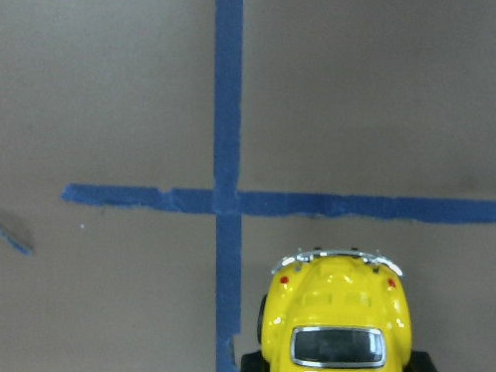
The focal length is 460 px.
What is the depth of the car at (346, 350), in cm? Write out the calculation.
True size ~ 4.5 cm
Edge pixels: (261, 350), (410, 350)
Apparent size = 410 - 261 = 149 px
Depth = focal length * true size / apparent size = 460 * 4.5 / 149 = 13.9 cm
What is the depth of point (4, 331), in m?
0.190
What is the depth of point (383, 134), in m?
0.173
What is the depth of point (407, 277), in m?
0.183
